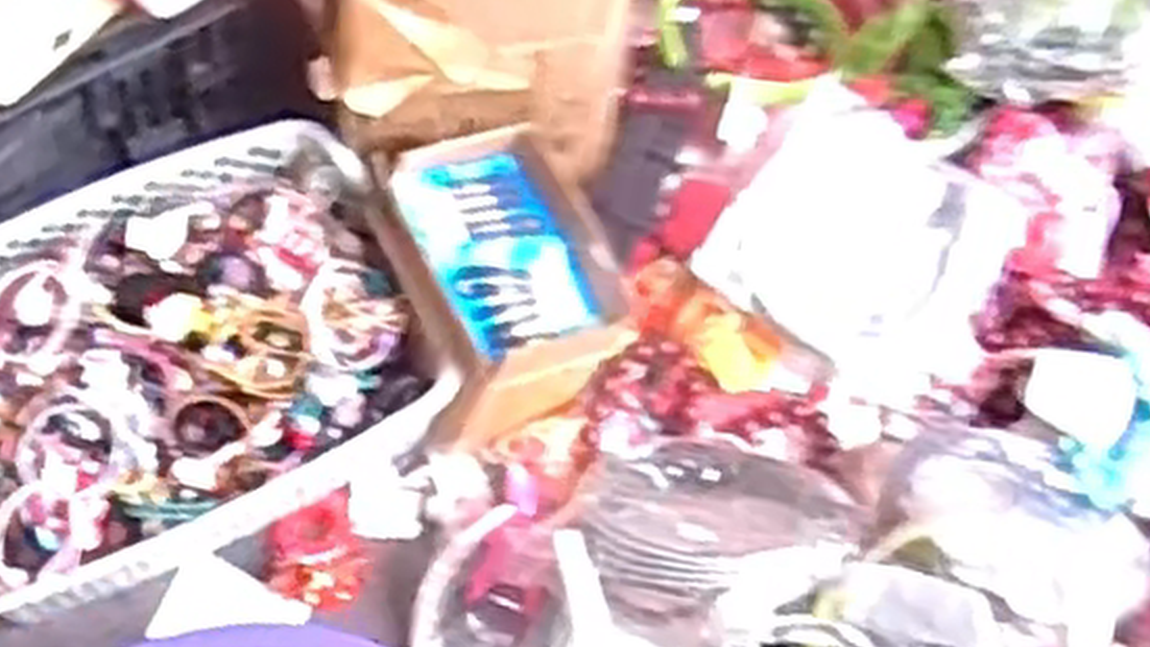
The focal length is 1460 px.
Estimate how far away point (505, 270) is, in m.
0.75
